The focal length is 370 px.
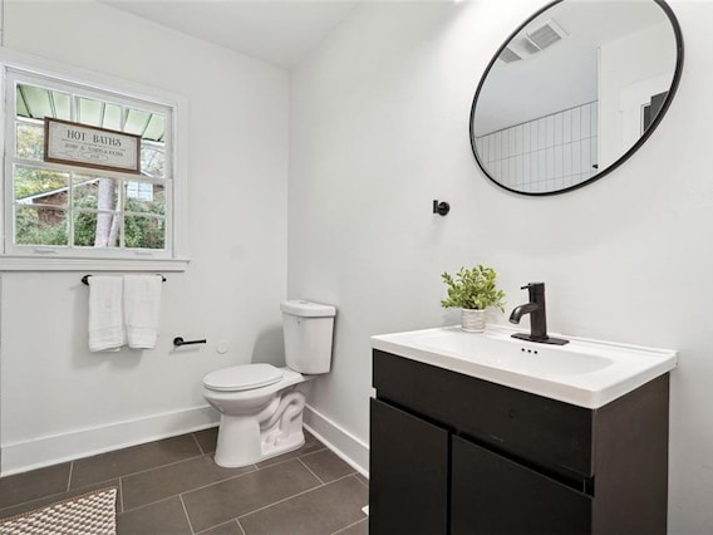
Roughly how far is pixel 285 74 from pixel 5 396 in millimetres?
2610

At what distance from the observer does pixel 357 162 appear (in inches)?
81.9

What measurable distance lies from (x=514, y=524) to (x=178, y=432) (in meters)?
2.17

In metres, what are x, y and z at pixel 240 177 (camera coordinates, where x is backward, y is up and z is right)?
(-2.57, 0.63, -0.81)

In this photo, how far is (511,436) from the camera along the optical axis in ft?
2.72

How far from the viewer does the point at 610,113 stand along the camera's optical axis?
1.11 metres

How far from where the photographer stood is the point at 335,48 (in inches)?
89.6

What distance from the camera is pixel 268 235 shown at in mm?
2698

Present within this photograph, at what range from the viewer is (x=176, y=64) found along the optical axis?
2335 mm

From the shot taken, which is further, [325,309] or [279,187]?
[279,187]

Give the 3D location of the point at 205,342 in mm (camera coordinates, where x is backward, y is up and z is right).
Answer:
(-2440, -494, -1003)

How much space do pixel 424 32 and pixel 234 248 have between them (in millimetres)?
1719

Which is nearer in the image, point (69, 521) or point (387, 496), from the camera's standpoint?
point (387, 496)

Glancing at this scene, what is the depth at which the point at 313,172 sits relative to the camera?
2.47 metres

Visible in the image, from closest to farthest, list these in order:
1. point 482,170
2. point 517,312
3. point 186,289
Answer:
1. point 517,312
2. point 482,170
3. point 186,289

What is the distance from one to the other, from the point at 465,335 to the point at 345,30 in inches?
75.1

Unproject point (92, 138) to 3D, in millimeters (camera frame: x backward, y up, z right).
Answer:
(-2118, 743, -1528)

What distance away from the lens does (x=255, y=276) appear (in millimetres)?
2644

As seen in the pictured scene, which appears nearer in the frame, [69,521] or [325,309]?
[69,521]

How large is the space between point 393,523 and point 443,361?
57cm

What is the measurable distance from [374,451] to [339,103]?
74.5 inches

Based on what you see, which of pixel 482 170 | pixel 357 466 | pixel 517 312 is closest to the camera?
pixel 517 312

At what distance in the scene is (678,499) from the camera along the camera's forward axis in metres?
1.00
